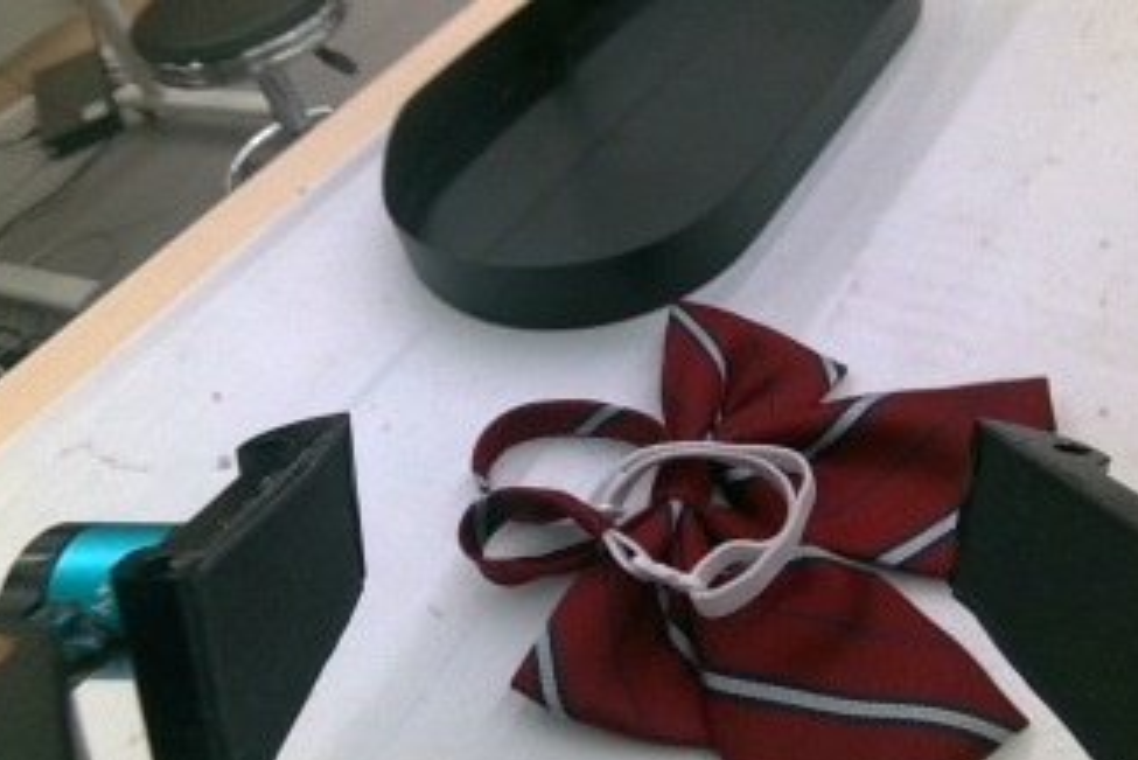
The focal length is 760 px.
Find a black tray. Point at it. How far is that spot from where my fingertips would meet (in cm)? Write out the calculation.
Where the fingertips would meet: at (646, 470), depth: about 11.4 cm
Black tray: at (604, 148), depth: about 32.5 cm
Forward = object depth - fingertip depth = 32.5 - 11.4 = 21.1 cm
Right of the fingertips: about 0.0 cm
Down from the fingertips: about -12.4 cm
Total distance = sqrt(forward^2 + right^2 + down^2) = sqrt(21.1^2 + 0.0^2 + (-12.4)^2) = 24.5 cm
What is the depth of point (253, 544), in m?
0.072
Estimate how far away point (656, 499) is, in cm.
20.5
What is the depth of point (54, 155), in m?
1.798
